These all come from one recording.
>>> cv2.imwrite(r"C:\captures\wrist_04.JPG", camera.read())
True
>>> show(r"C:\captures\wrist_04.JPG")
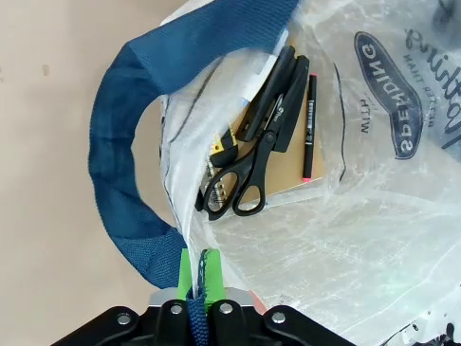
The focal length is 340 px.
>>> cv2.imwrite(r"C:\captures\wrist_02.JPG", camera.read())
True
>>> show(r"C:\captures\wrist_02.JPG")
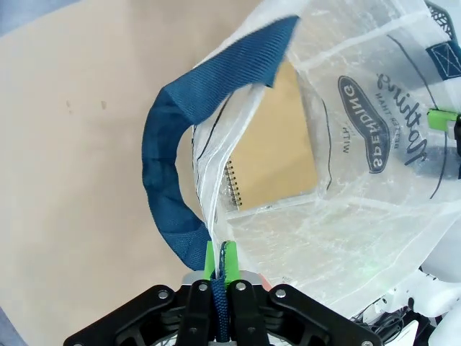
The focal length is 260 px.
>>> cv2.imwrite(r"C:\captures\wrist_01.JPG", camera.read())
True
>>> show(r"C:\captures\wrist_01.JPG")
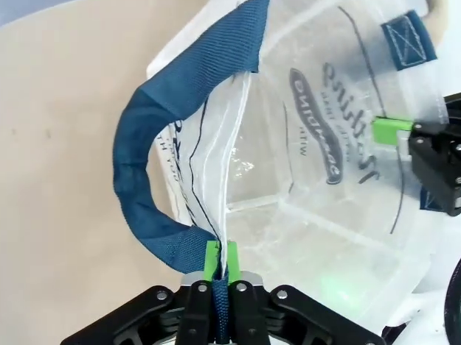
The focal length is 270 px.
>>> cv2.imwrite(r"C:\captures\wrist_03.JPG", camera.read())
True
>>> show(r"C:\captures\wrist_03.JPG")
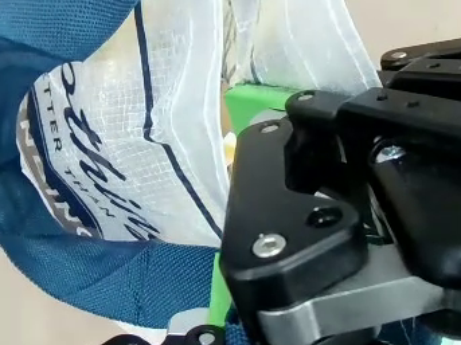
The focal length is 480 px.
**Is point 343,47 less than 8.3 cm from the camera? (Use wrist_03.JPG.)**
No.

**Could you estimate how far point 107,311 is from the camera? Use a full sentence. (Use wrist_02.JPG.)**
In camera coordinates, point 107,311 has a depth of 38.3 cm.

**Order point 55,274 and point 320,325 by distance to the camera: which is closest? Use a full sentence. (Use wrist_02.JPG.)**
Between point 320,325 and point 55,274, the nearer to the camera turns out to be point 320,325.

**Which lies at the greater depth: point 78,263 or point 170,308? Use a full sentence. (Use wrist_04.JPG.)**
Checking point 78,263 against point 170,308, the farther from the camera turns out to be point 78,263.

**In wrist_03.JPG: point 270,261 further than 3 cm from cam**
Yes.

